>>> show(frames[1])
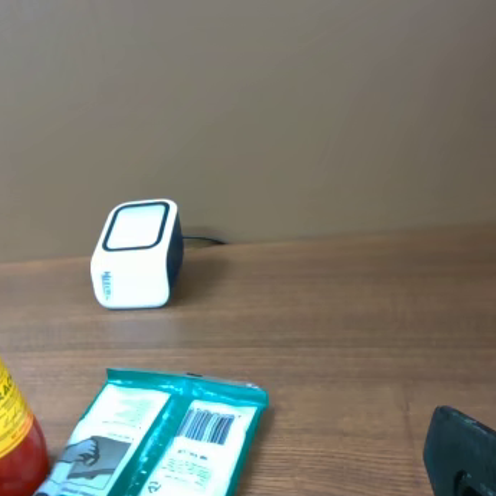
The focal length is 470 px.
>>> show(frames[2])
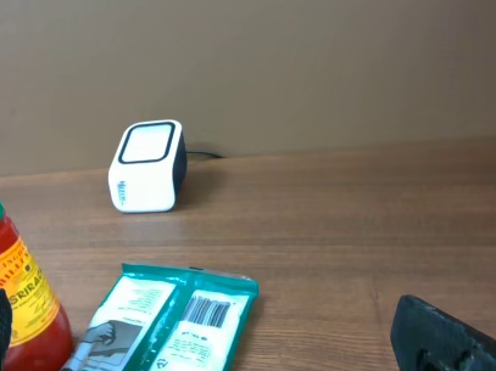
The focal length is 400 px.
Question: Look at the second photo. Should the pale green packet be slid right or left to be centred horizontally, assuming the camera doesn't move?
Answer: right

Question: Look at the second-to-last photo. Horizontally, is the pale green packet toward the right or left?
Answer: left

